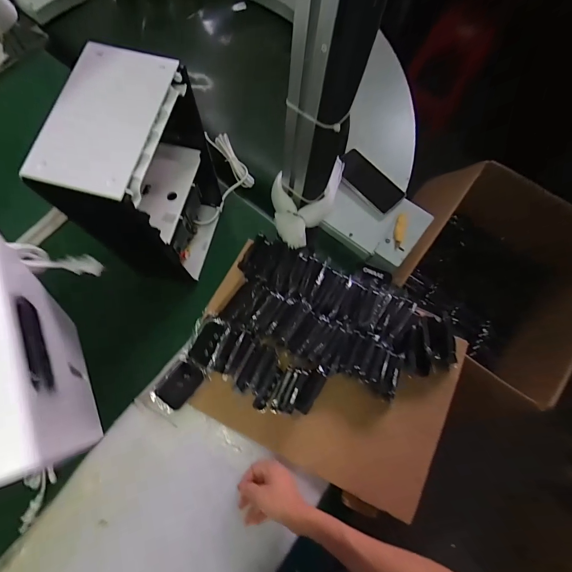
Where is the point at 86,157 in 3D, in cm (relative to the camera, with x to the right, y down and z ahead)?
(-23.2, -14.8, 36.6)

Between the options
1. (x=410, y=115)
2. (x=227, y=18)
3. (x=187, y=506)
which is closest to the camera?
(x=187, y=506)

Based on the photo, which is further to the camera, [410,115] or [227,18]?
[227,18]

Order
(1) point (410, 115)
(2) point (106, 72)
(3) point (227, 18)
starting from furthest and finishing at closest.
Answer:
1. (3) point (227, 18)
2. (1) point (410, 115)
3. (2) point (106, 72)

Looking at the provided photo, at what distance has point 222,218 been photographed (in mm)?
726

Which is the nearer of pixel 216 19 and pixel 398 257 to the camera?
pixel 398 257

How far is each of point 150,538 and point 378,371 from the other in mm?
510

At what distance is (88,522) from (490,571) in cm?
136.7

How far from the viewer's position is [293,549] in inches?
21.85

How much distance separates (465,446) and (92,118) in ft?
4.55

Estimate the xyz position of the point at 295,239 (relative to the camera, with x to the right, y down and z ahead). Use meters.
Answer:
(0.013, -0.070, 0.492)

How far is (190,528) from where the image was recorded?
1.821 feet

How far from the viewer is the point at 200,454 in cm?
58.4

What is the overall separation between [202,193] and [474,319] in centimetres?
87.2

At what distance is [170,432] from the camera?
583 mm

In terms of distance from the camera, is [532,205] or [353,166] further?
[532,205]

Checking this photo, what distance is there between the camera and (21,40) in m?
0.84

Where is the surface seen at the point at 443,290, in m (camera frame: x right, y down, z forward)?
(0.492, 0.018, 1.030)

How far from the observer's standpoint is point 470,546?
1161 mm

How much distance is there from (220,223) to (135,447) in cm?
48.7

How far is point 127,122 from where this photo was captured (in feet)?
1.26

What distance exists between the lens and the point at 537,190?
79.7 cm

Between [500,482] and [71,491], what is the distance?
1261mm
